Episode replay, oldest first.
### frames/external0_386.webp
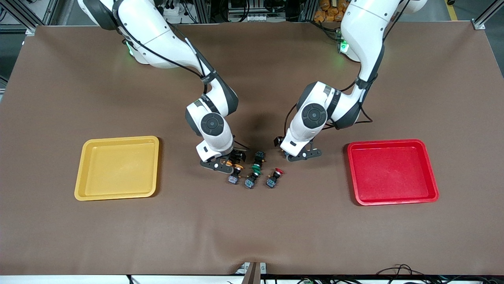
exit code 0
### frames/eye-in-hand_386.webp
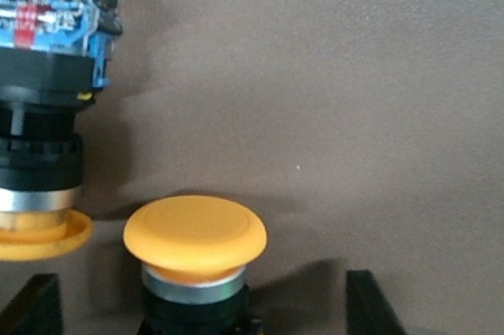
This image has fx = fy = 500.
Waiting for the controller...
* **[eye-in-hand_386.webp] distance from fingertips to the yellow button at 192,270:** 3.8 cm.
